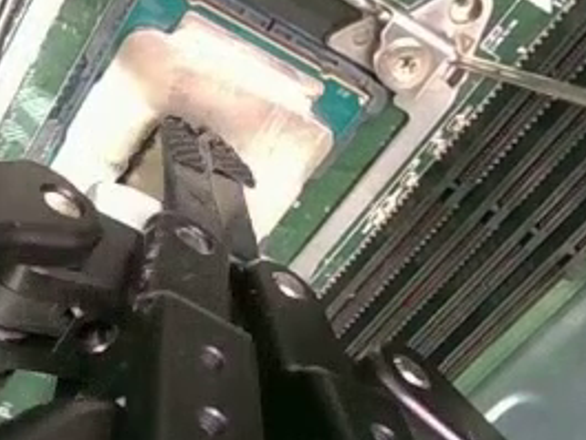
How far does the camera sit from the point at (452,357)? About 0.203 m.
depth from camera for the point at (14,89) About 0.155 m.
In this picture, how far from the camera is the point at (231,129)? About 0.158 m.
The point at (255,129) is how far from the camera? About 0.158 m.
